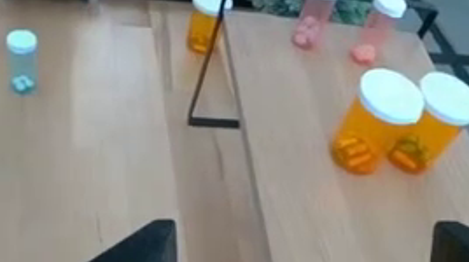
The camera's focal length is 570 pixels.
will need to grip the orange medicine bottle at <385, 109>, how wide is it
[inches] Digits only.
1.6
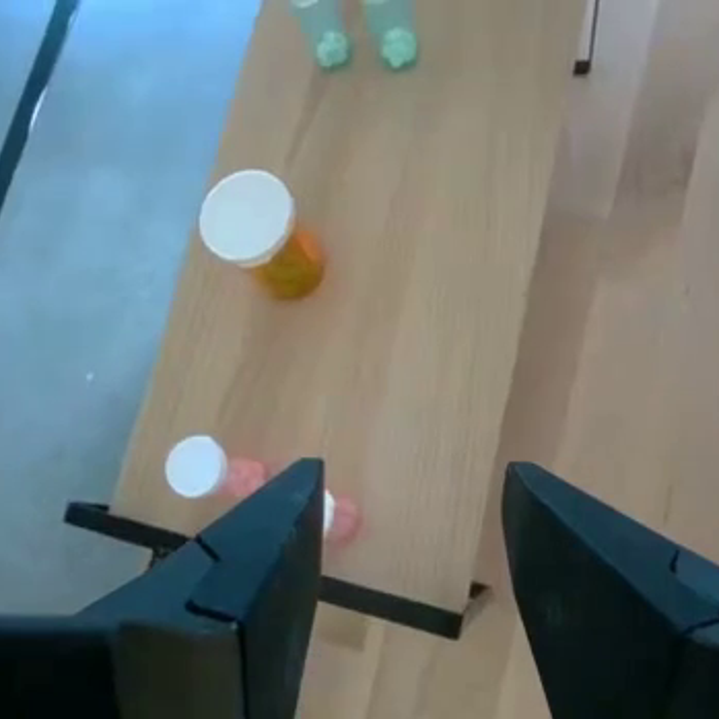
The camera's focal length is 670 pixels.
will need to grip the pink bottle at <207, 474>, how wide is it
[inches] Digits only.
0.9
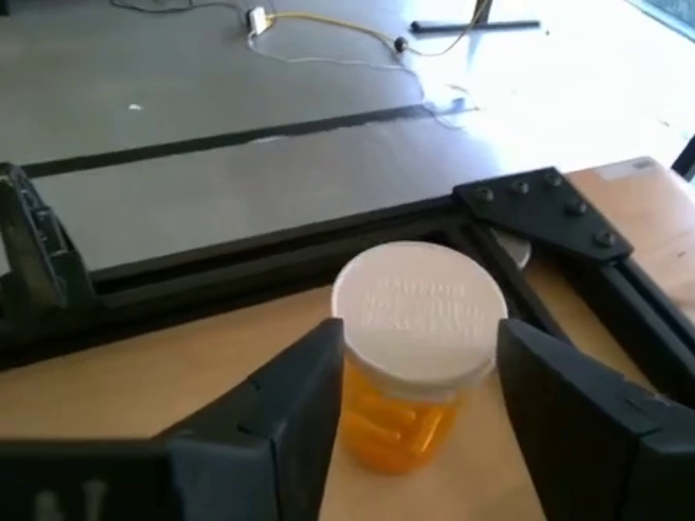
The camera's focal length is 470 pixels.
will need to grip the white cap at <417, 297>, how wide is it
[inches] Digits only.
1.5
